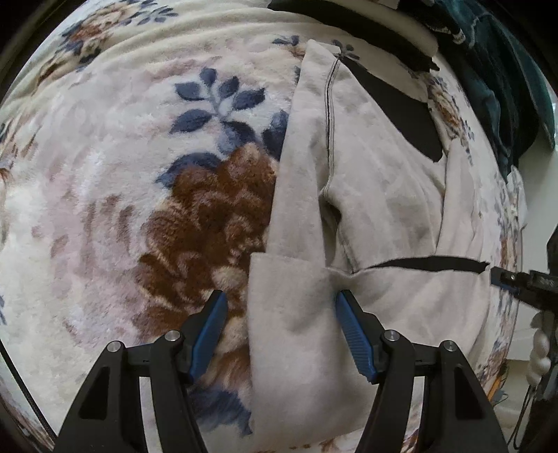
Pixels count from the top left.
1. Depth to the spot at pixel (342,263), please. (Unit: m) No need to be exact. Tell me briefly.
Estimated at 0.13 m.
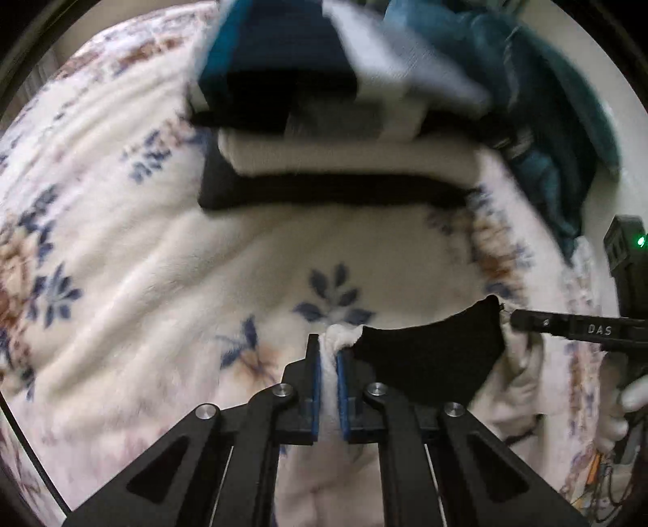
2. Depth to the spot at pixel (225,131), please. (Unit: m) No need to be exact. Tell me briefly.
Estimated at 0.16 m.
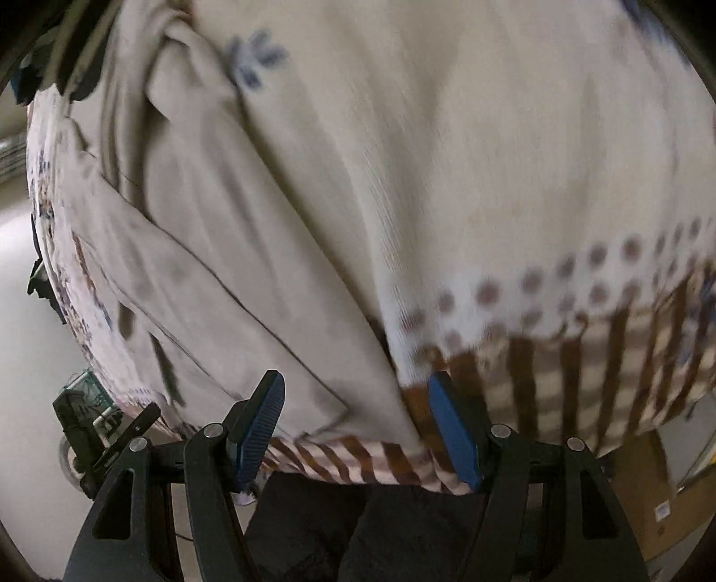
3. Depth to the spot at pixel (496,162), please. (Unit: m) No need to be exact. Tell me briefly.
Estimated at 0.09 m.
